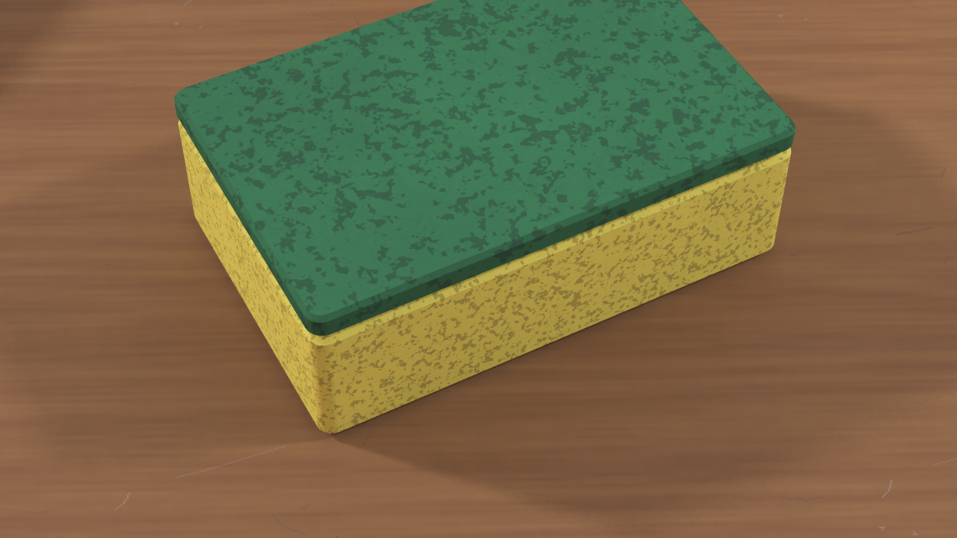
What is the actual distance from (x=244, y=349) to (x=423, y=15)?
84 millimetres

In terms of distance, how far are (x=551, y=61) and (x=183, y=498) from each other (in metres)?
0.122

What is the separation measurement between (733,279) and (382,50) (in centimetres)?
9.3

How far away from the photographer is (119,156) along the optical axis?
16.64 inches

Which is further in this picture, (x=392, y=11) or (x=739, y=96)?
(x=392, y=11)

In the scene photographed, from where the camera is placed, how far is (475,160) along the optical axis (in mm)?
367

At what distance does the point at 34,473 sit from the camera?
0.363 metres

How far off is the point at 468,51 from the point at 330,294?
7.5 cm

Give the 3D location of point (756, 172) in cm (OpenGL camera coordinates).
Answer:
(5.9, 2.0, -37.6)

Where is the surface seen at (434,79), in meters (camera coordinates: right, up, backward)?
(-0.009, 0.041, -0.383)

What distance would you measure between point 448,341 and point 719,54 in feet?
0.291

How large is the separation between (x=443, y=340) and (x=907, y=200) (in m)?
0.122

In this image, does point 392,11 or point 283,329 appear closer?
point 283,329

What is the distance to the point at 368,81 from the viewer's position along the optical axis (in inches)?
15.08

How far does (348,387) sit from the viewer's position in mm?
358

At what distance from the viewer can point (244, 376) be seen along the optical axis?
1.245ft

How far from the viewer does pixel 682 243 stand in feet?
1.251

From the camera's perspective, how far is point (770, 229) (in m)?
0.394

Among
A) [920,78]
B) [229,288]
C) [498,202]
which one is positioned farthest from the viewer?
[920,78]

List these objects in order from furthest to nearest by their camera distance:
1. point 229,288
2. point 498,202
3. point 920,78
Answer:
point 920,78 → point 229,288 → point 498,202

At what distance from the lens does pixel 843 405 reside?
374 millimetres

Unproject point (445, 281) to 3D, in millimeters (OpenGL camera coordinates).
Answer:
(-7, -2, -350)

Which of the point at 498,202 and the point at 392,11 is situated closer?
the point at 498,202
